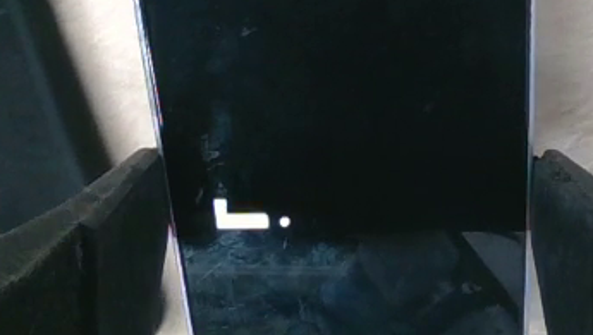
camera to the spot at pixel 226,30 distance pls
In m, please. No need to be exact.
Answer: 0.13
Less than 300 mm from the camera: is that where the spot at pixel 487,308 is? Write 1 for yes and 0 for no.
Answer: 1
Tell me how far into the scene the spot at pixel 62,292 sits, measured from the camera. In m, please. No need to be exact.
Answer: 0.10
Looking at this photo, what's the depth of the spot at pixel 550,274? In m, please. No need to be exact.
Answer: 0.13
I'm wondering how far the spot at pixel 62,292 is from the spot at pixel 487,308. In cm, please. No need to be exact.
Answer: 9
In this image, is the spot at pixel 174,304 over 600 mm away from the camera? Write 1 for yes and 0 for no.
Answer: 0
